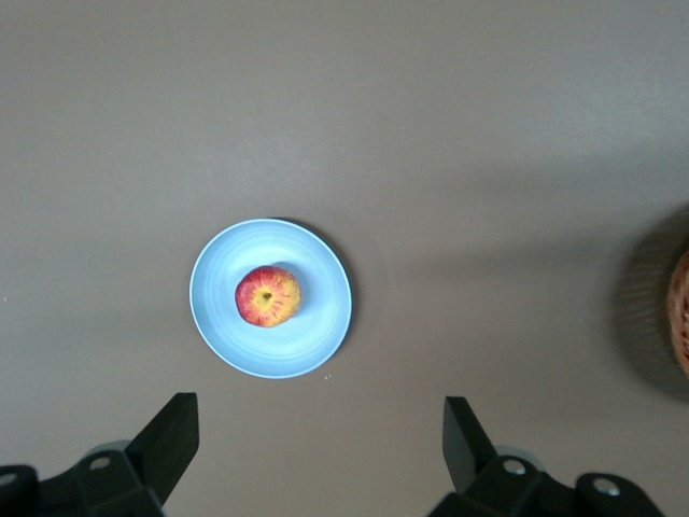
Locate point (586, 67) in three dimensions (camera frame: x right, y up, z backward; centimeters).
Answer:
(25.1, 20.6, -43.5)

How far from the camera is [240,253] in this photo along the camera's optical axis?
51.1cm

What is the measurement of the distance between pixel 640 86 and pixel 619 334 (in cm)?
27.4

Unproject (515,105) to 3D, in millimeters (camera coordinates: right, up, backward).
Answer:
(181, 171, -449)

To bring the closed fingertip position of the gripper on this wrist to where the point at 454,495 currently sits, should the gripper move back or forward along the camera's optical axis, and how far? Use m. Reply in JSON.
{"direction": "back", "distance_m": 0.076}

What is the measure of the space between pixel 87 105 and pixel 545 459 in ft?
2.36

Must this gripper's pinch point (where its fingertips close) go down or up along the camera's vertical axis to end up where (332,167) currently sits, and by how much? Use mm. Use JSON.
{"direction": "up", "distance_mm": 173}

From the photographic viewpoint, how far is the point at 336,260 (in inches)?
18.88

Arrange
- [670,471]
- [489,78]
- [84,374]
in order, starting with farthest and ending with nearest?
[84,374], [670,471], [489,78]

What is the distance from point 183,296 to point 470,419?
0.48 meters

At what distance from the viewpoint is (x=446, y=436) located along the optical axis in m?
0.15

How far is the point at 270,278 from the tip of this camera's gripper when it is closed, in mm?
306

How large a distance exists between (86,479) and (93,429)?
61.4 centimetres

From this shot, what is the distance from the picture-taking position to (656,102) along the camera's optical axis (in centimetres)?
43.4

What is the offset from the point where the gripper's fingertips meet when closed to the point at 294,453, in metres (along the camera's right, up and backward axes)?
(-0.063, -0.198, -0.403)

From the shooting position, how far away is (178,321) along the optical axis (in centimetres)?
54.6

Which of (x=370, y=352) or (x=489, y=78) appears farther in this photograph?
(x=370, y=352)

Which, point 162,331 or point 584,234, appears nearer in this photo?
point 584,234

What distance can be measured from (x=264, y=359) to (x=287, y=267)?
0.402 ft

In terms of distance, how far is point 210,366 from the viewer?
555mm

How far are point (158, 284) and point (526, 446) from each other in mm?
516

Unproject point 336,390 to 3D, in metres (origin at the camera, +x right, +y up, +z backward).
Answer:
(-0.015, -0.165, -0.541)

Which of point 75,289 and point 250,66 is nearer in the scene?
point 250,66

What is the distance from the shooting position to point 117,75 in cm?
49.0

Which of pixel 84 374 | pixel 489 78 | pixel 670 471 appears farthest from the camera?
pixel 84 374

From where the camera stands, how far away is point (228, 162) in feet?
1.63

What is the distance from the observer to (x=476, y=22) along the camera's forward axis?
1.435 feet
